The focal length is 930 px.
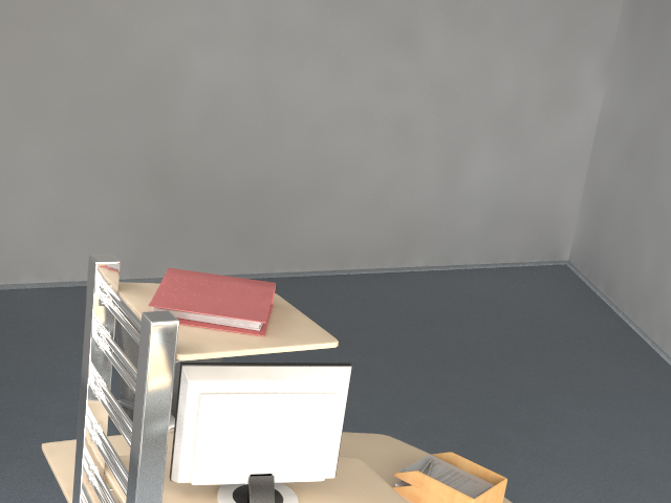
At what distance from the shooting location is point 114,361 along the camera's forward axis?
2.58m

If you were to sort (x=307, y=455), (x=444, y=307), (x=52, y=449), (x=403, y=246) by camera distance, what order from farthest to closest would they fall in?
(x=403, y=246)
(x=444, y=307)
(x=52, y=449)
(x=307, y=455)

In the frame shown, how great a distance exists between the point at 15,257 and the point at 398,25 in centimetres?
360

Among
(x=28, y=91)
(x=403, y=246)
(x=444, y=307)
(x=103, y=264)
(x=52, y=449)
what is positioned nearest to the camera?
(x=103, y=264)

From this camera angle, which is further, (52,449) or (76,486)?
(52,449)

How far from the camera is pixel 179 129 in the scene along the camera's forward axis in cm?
700

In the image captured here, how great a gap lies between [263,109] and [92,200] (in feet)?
5.01

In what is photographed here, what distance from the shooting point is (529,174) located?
353 inches

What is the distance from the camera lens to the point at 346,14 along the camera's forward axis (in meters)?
7.43

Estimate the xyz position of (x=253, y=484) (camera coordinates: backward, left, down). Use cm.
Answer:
(-275, 24, 69)

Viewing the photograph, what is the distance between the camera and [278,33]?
718 cm

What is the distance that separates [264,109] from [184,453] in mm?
4938

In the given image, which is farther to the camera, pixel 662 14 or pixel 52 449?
pixel 662 14

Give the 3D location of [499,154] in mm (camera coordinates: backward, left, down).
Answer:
(-8692, -1508, -896)

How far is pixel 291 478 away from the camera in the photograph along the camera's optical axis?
281 cm

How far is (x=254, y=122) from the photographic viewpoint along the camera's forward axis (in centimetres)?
731

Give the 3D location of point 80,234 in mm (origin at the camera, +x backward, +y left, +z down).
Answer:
(-6850, 1911, -129)

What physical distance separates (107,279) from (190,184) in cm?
461

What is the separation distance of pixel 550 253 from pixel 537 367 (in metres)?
2.96

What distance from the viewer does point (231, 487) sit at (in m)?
2.82

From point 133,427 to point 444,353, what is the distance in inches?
177

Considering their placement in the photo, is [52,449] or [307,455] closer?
[307,455]

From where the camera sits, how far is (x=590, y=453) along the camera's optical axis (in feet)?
18.0
